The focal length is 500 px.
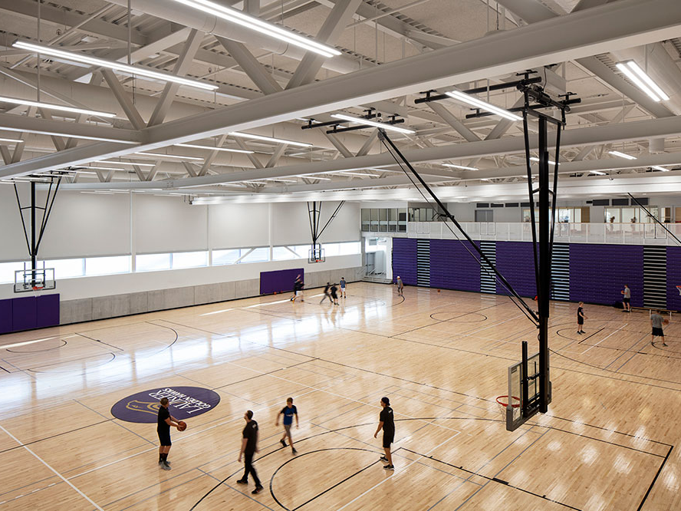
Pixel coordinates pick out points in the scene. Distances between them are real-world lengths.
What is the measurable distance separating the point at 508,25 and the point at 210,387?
12357mm

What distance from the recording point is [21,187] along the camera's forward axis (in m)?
23.4

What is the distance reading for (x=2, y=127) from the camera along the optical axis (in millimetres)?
7344

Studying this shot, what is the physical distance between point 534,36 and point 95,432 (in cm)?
1230

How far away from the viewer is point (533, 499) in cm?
846

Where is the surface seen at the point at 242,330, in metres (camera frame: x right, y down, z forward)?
(-4.53, 3.47, 23.17)

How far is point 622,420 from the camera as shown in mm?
11874

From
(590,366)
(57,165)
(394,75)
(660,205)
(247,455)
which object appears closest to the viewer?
(394,75)

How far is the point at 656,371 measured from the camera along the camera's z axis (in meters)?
15.7

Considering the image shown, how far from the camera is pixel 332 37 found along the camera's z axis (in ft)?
15.6

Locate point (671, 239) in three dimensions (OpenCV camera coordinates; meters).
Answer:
(17.43, -0.87, 25.66)

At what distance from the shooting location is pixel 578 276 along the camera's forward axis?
1152 inches

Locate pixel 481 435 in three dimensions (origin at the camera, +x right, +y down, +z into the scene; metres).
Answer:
(3.17, 4.05, 11.10)

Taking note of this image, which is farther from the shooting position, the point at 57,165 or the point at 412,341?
the point at 412,341

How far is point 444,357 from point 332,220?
2144cm

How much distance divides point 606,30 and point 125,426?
12.6 m

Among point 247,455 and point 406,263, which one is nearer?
point 247,455

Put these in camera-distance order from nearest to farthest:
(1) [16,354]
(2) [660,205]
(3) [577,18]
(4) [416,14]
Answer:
(3) [577,18], (4) [416,14], (1) [16,354], (2) [660,205]

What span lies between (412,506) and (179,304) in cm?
2355

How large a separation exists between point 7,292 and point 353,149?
58.7ft

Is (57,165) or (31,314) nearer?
(57,165)

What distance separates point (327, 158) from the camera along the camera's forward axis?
1983 cm

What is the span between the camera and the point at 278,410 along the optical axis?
12.8 meters
